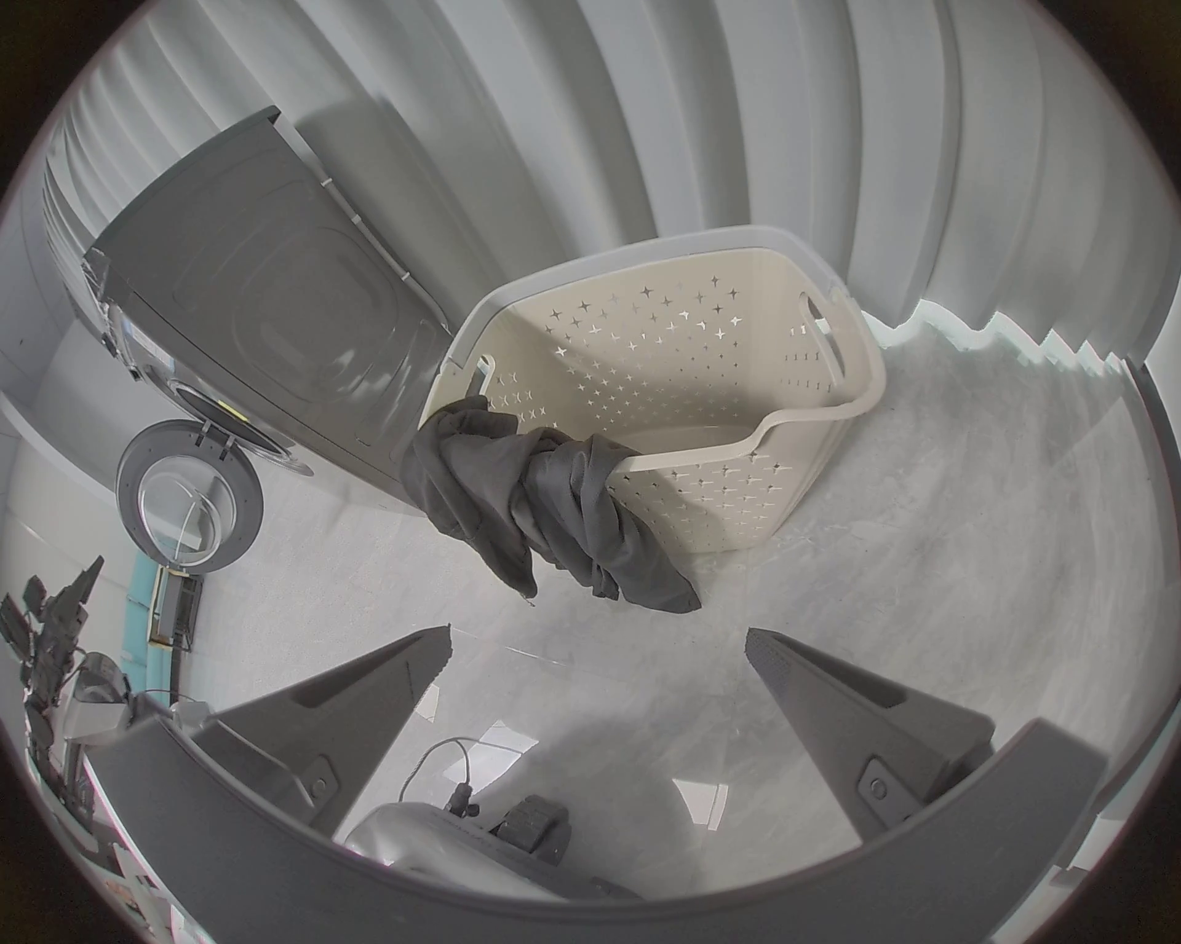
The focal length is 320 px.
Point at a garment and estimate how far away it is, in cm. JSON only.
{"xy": [502, 490], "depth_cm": 23.1}
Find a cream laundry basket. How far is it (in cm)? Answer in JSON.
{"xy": [719, 352], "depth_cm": 41.1}
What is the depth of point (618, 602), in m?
0.489
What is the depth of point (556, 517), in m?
0.256
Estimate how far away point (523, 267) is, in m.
0.615
